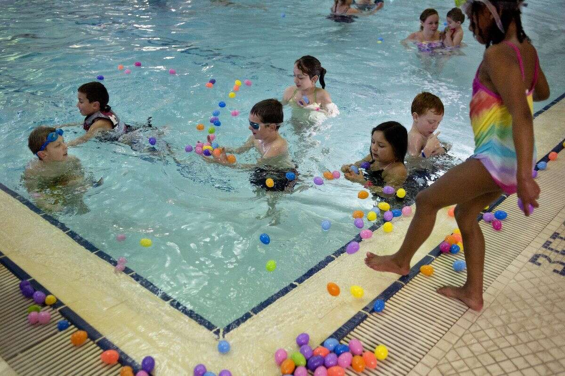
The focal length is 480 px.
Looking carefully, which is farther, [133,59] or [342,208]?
[133,59]

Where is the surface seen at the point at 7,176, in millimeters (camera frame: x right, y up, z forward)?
(-2493, 107, 4355)

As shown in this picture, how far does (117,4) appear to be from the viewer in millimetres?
10609

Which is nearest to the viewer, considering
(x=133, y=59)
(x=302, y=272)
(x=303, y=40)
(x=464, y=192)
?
(x=464, y=192)

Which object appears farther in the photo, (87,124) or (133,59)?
(133,59)

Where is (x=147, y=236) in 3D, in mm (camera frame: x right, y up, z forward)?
(-1005, -364, 3564)

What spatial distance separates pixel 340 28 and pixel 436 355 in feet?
26.9

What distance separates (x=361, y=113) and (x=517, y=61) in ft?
13.1

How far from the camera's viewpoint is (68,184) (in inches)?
160

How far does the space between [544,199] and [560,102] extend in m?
3.06

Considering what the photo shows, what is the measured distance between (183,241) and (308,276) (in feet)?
3.60

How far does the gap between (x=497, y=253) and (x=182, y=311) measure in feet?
6.60

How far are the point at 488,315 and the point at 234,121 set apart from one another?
3.76 metres

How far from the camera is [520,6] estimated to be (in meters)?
2.02

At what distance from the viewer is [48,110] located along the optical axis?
5.64 metres

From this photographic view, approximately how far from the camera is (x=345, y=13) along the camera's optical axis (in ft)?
33.0

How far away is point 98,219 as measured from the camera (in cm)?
376

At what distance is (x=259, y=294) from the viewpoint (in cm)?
296

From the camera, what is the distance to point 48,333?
2.43m

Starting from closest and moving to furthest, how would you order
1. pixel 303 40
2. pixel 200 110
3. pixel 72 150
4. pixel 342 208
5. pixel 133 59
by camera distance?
pixel 342 208 → pixel 72 150 → pixel 200 110 → pixel 133 59 → pixel 303 40

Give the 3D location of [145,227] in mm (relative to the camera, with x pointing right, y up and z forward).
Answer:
(-1050, -304, 3686)

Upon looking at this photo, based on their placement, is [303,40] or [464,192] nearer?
[464,192]

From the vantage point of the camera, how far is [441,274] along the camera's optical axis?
2.93m
